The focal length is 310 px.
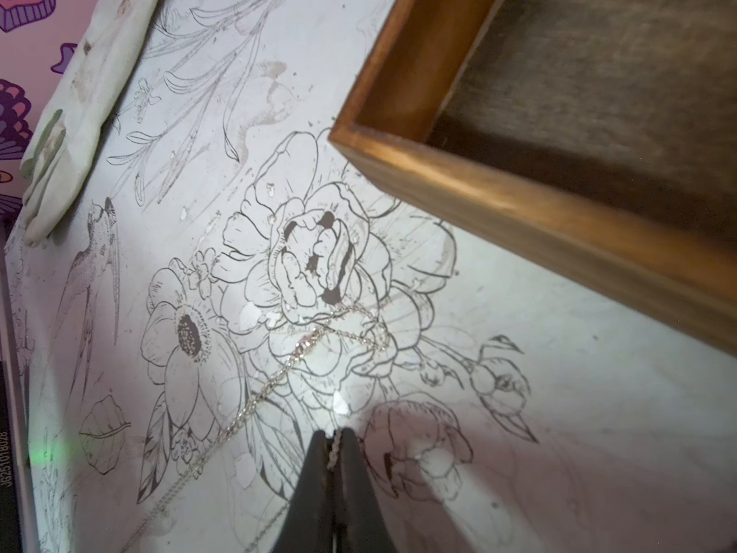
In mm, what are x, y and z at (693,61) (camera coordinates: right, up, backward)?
(76, 48, -83)

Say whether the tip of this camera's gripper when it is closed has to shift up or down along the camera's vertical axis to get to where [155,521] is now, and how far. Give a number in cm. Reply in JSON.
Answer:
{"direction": "down", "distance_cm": 6.0}

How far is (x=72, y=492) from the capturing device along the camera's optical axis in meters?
0.173

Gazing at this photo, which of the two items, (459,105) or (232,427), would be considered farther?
(232,427)

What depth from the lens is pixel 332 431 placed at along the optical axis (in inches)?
4.28

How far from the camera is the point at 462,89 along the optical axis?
0.105 meters

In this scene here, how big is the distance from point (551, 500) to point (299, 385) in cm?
8.0

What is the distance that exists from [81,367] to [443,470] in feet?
0.786

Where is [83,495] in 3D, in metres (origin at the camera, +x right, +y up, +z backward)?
(-0.170, -0.122, -0.167)

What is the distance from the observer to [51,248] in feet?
0.807

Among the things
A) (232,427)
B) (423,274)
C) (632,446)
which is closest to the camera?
(632,446)

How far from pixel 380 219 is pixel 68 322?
25.7 centimetres

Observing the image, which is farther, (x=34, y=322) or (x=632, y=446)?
(x=34, y=322)

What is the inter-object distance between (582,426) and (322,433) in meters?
0.066

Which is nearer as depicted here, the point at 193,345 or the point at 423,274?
the point at 423,274

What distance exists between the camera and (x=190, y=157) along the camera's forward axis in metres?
0.173

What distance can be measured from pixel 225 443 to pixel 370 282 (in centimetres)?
9.1

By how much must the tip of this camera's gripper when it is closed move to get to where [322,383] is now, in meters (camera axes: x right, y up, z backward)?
(-0.006, 0.013, -0.018)

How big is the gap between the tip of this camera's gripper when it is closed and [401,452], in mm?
21

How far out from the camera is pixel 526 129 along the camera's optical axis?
0.313 ft

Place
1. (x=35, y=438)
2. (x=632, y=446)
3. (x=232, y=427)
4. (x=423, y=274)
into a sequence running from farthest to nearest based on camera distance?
(x=35, y=438) > (x=232, y=427) > (x=423, y=274) > (x=632, y=446)

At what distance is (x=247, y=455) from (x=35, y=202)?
29.8cm

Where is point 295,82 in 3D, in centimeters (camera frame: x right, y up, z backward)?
(-3.6, 8.7, -14.4)

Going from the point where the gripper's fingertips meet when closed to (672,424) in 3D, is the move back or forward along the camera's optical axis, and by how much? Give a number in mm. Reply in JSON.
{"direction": "back", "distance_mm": 18}

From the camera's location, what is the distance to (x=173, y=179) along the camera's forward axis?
177mm

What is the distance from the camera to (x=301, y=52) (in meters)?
0.145

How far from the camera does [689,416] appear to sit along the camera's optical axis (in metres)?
0.076
